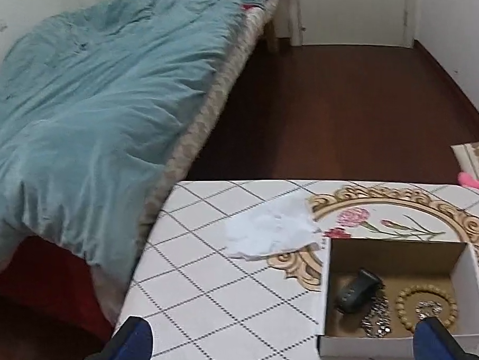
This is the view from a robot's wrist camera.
Need the white tissue at (279, 225)'s length. I need it in mm.
126 mm
From the box at (447, 266), how far is the white tissue at (279, 225), in mm?
236 mm
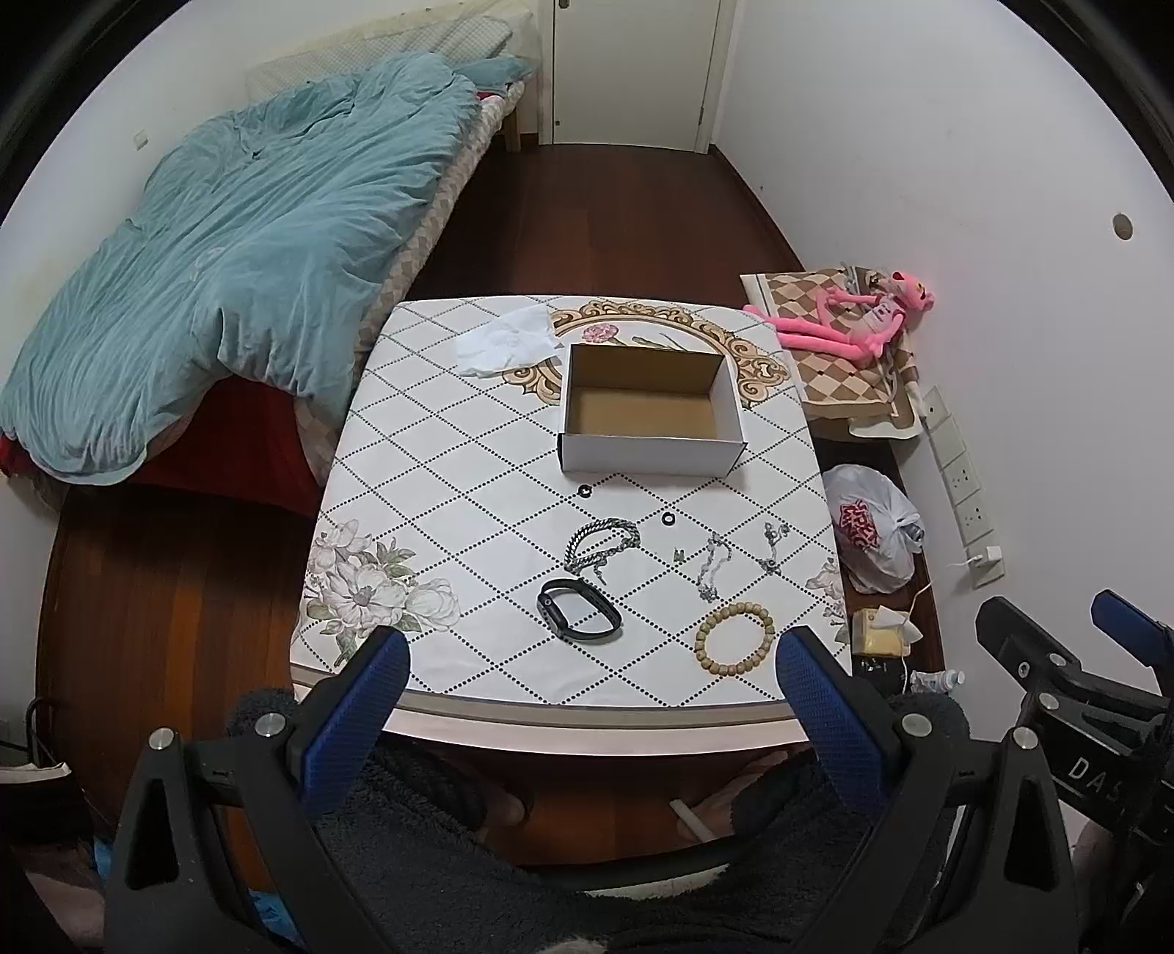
From the white tissue at (519, 339), how far is the black wristband at (552, 614), in mm?
342 mm
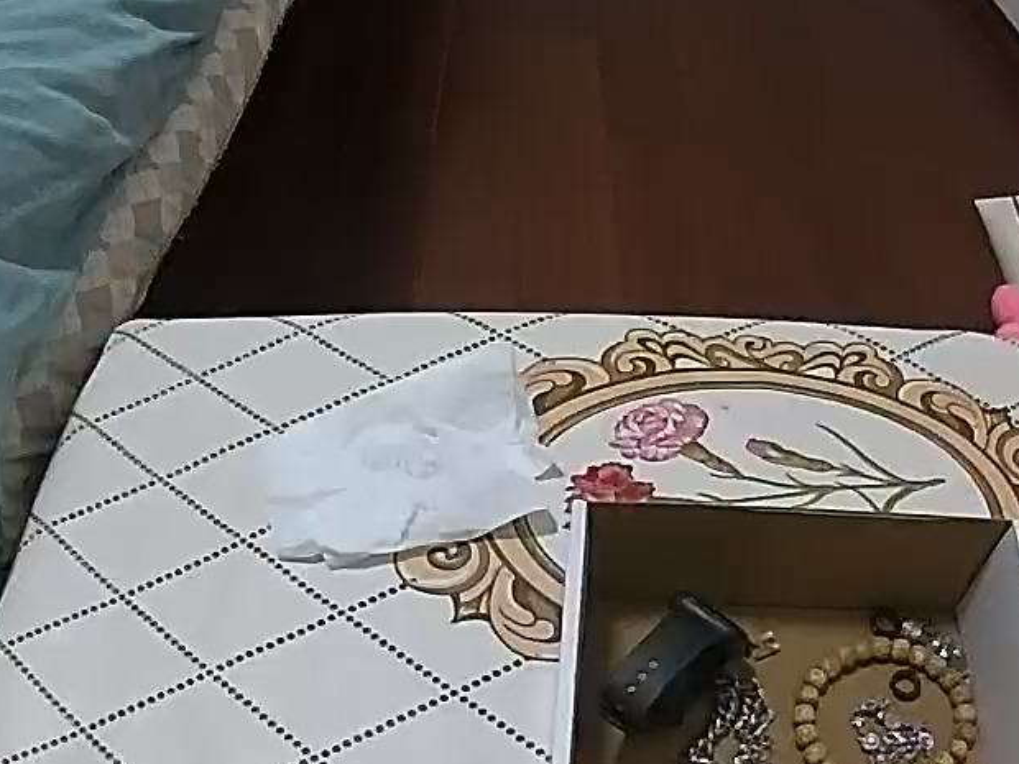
From the white cardboard box at (806, 575), how far is the white tissue at (431, 457), in mm?
177 mm
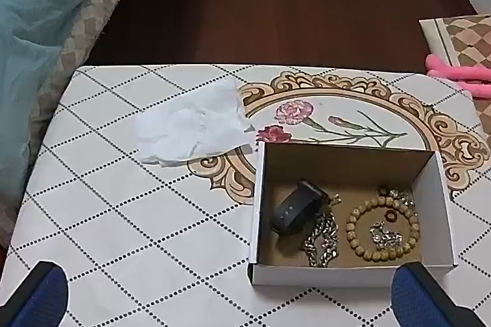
From the white tissue at (200, 122), how far is the white cardboard box at (348, 172), in mm?
176 mm
